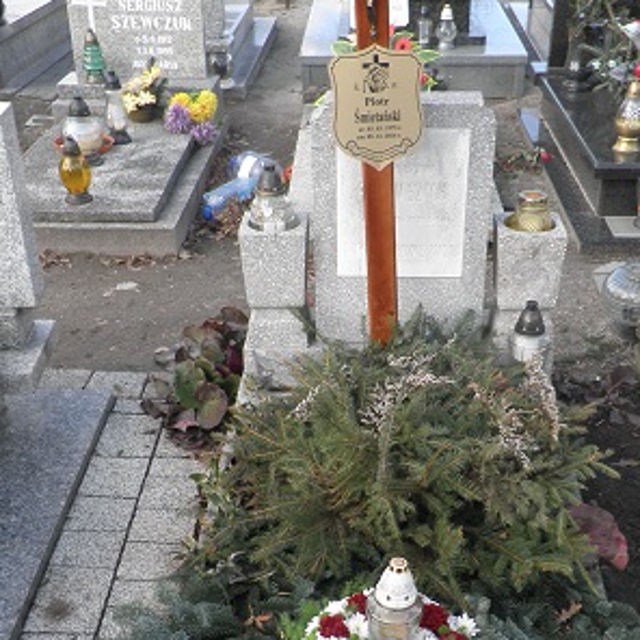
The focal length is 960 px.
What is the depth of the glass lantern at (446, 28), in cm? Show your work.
Endpoints: (445, 4), (449, 50)
Real size ≈ 27.4 cm
Apparent size = √((449 − 445)² + (50 − 4)²) = 46 px
Depth = focal length × real size ÷ apparent size = 960 × 27.4 ÷ 46 = 571.8 cm
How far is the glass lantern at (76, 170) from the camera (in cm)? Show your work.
Endpoints: (73, 139), (73, 202)
Real size ≈ 26.6 cm
Apparent size = 202 − 139 = 63 px
Depth = focal length × real size ÷ apparent size = 960 × 26.6 ÷ 63 = 405.3 cm
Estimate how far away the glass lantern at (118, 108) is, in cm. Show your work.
Endpoints: (109, 71), (121, 145)
Real size ≈ 34.7 cm
Apparent size = √((121 − 109)² + (145 − 71)²) = 75 px
Depth = focal length × real size ÷ apparent size = 960 × 34.7 ÷ 75 = 444.2 cm
